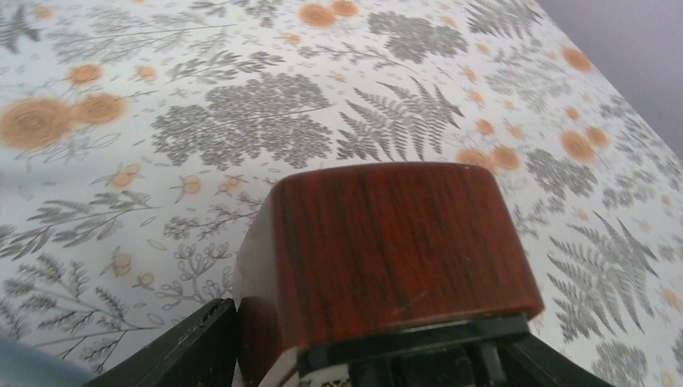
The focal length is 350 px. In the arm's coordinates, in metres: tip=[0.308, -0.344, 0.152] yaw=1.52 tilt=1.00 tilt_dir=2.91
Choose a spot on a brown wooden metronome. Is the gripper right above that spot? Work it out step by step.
Brown wooden metronome: pixel (387, 297)
Where the gripper would land: (349, 318)
Gap right in the picture ~ -0.005 m (measured parallel to the ground, though from here the point appears right of the landing spot)
Gap up in the picture ~ -0.004 m
Picture right, in the arm's axes = (cos(yaw), sin(yaw)) = (cos(1.52), sin(1.52)) = (0.051, 0.999)
Picture up, in the arm's axes = (-sin(yaw), cos(yaw)) = (-0.999, 0.051)
Move = gap right * picture right + gap up * picture up = -0.005 * (0.051, 0.999) + (-0.004) * (-0.999, 0.051) = (0.004, -0.005) m
Target = tip + move = (0.308, -0.344) + (0.004, -0.005) = (0.312, -0.349) m
Distance to move = sqrt(0.004**2 + (-0.005)**2) = 0.006 m
Lined up (within 0.02 m)? 0.006 < 0.02, so yes
